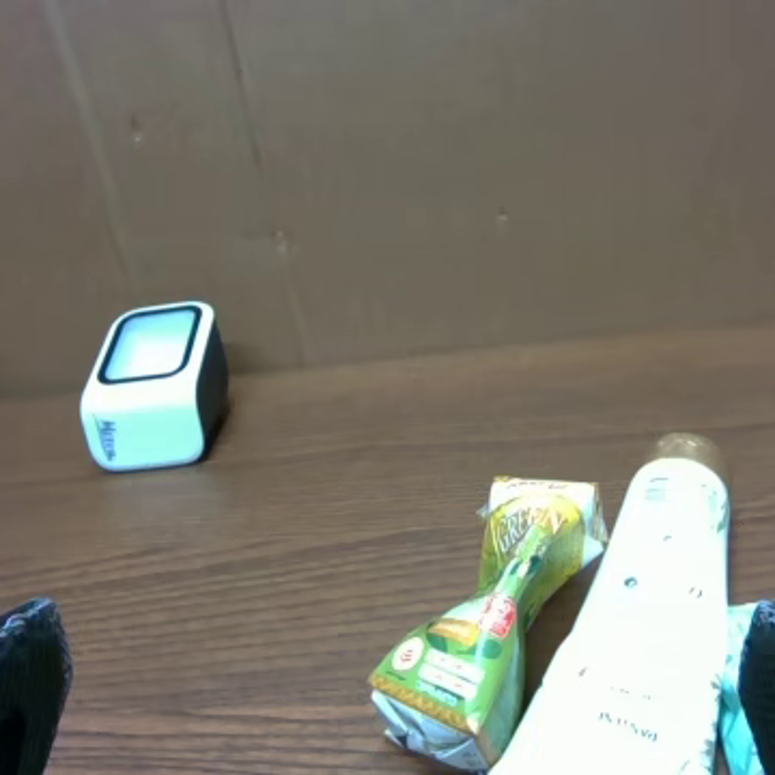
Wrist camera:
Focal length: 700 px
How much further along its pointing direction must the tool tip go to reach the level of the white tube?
Around 107mm.
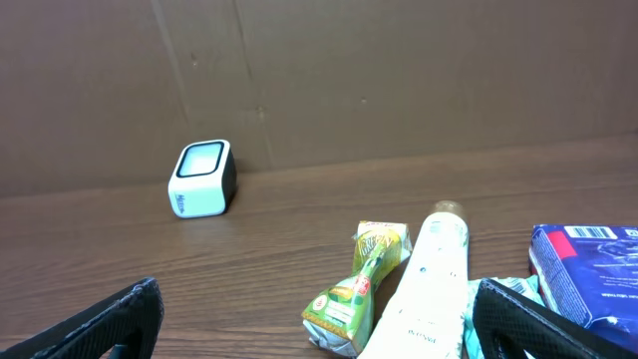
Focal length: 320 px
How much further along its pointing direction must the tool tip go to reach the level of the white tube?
Around 107mm.
